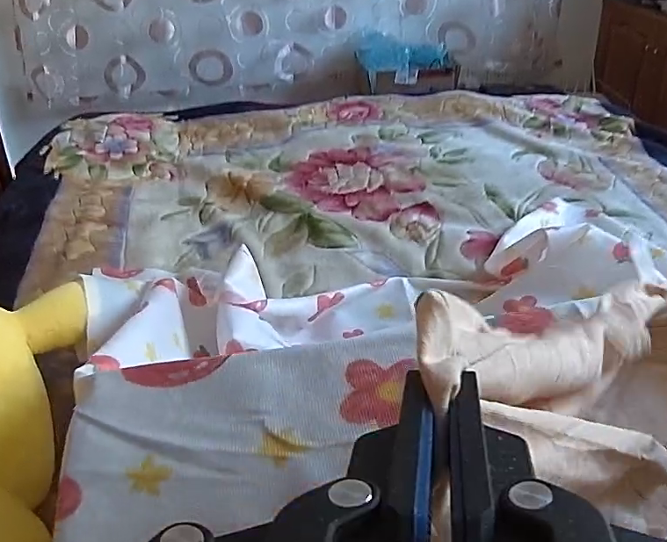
| sensor-to-spot at (x=257, y=29) distance | 1.7 m |
| farther target (the spot at (x=238, y=156), the spot at (x=532, y=88)) | the spot at (x=532, y=88) |
| direct distance the spot at (x=120, y=18)–the spot at (x=238, y=156) | 1.0 m |
| the spot at (x=336, y=83) distance from viewpoint | 1.9 m |
| sensor-to-spot at (x=467, y=142) distance | 1.1 m |
| the spot at (x=505, y=358) to the spot at (x=467, y=142) dist | 1.0 m |
